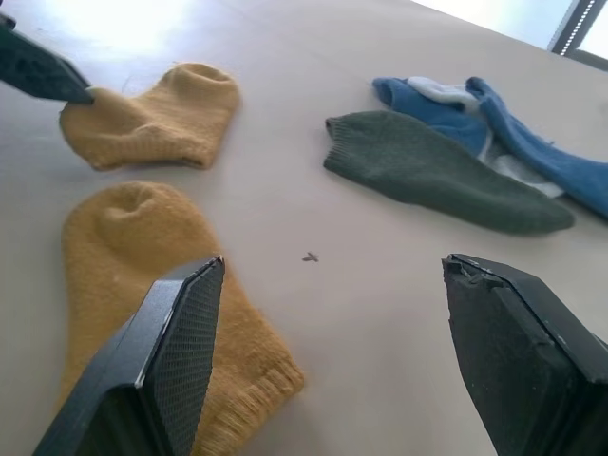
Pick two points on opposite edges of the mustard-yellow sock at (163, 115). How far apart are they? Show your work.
Actual span ≈ 12.1 cm
Edge pixels: (60, 117), (232, 115)
Span in pixels = sqrt((232 - 60)^2 + (117 - 115)^2) = 172 px
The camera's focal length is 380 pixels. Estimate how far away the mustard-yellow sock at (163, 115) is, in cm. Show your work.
Distance from the camera = focal length * actual span / span in pixels = 380 * 12.1 / 172 = 26.7 cm
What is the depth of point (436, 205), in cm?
25.5
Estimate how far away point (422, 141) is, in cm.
28.3
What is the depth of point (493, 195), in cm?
24.8
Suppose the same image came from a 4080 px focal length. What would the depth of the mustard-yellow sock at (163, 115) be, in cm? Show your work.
Distance from the camera = focal length * actual span / span in pixels = 4080 * 12.1 / 172 = 287.0 cm
